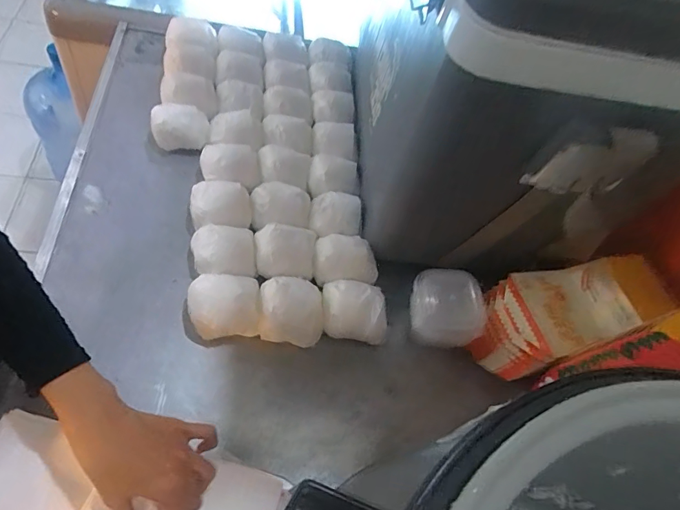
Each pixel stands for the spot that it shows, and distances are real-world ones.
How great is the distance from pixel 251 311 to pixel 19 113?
241.8 cm

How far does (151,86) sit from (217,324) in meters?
0.467

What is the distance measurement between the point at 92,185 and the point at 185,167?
130 millimetres

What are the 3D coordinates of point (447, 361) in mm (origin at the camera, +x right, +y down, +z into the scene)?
(137, 136, 565)

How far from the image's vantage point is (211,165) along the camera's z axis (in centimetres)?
62.0

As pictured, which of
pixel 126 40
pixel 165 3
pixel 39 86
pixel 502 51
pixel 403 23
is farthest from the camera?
pixel 39 86

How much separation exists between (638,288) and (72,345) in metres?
0.697

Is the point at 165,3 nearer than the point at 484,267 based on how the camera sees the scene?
No

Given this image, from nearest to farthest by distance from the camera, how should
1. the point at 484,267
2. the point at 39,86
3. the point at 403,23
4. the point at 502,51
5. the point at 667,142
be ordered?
1. the point at 502,51
2. the point at 667,142
3. the point at 403,23
4. the point at 484,267
5. the point at 39,86

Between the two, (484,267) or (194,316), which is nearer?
(194,316)

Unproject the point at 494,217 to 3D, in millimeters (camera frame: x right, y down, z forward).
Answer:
(178, -43, 514)

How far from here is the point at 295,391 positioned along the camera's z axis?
52.0cm

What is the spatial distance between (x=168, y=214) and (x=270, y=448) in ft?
1.089

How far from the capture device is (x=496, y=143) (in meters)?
0.435

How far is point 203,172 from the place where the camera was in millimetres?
616

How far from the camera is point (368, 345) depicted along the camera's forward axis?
56.3 cm

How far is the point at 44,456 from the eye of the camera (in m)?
0.389

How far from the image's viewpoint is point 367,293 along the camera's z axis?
555 mm

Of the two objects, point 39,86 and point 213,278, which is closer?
point 213,278

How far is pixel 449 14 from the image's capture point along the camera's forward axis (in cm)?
36.8

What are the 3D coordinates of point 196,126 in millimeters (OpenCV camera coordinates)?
(-217, -194, 641)

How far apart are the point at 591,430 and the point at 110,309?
501mm

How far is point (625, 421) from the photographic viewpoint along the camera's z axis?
8.42 inches
